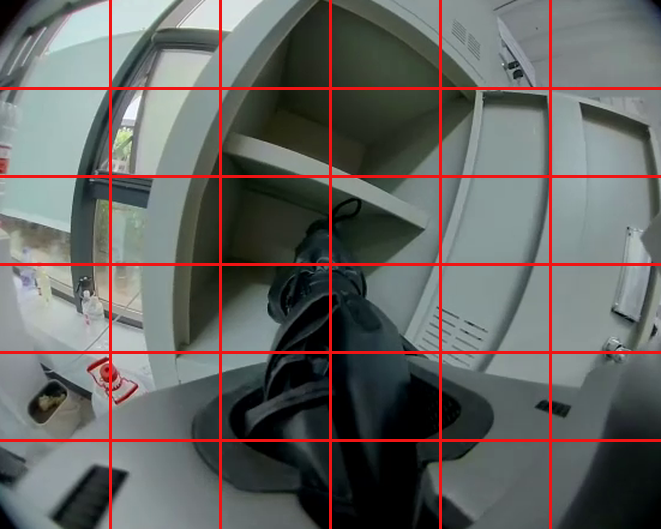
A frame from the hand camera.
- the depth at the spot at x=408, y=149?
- 31.5 centimetres
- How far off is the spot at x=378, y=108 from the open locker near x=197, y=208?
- 39.2 centimetres
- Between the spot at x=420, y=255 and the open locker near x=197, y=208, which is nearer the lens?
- the open locker near x=197, y=208
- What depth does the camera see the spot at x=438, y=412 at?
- 5.9 centimetres
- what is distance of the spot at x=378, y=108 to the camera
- 30.7 centimetres
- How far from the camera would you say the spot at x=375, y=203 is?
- 19.7 centimetres
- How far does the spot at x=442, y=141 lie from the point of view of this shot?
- 22.9 centimetres
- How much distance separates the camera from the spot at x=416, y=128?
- 29.7 centimetres
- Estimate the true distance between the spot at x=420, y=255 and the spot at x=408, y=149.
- 23.7 centimetres
